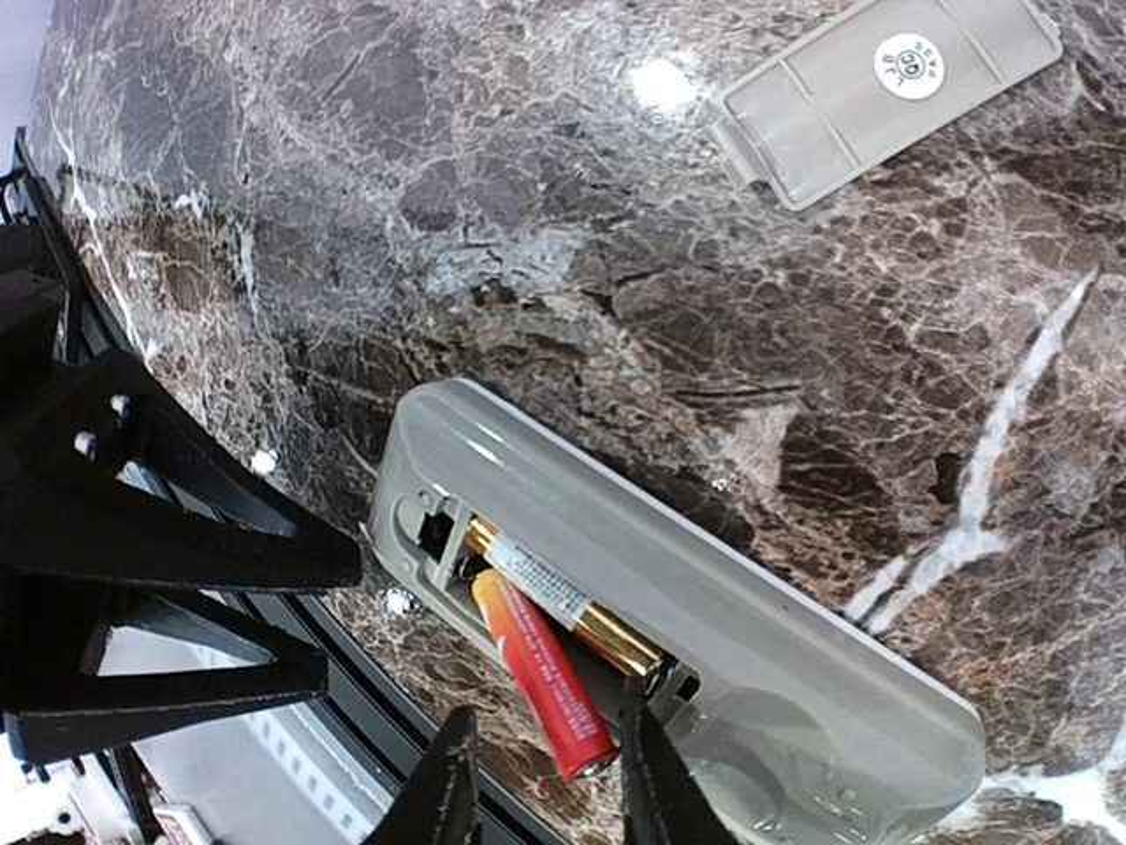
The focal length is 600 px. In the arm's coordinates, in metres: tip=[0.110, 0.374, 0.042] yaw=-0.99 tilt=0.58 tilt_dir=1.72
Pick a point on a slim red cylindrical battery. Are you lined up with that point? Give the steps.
Slim red cylindrical battery: pixel (533, 655)
Spot straight below the gripper: (549, 730)
Error right in the picture ≈ -0.007 m
Error up in the picture ≈ 0.009 m
Picture right, in the arm's axes = (cos(yaw), sin(yaw)) = (cos(-0.99), sin(-0.99)) = (0.549, -0.836)
Picture up, in the arm's axes = (-sin(yaw), cos(yaw)) = (0.836, 0.549)
Move = error right × picture right + error up × picture up = -0.007 × (0.549, -0.836) + 0.009 × (0.836, 0.549) = (0.004, 0.011) m
New position = tip + move = (0.110, 0.374) + (0.004, 0.011) = (0.114, 0.385) m
Distance to move = √(0.004² + 0.011²) = 0.012 m
Lined up (within 0.02 m)? 0.012 < 0.02, so yes
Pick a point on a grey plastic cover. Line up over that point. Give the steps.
Grey plastic cover: pixel (892, 69)
Spot straight below the gripper: (549, 730)
Error right in the picture ≈ 0.046 m
Error up in the picture ≈ 0.109 m
Picture right, in the arm's axes = (cos(yaw), sin(yaw)) = (cos(-0.99), sin(-0.99)) = (0.549, -0.836)
Picture up, in the arm's axes = (-sin(yaw), cos(yaw)) = (0.836, 0.549)
Move = error right × picture right + error up × picture up = 0.046 × (0.549, -0.836) + 0.109 × (0.836, 0.549) = (0.116, 0.021) m
New position = tip + move = (0.110, 0.374) + (0.116, 0.021) = (0.226, 0.395) m
Distance to move = √(0.116² + 0.021²) = 0.118 m
Lined up before the move (within 0.02 m)? 0.118 ≥ 0.02, so no
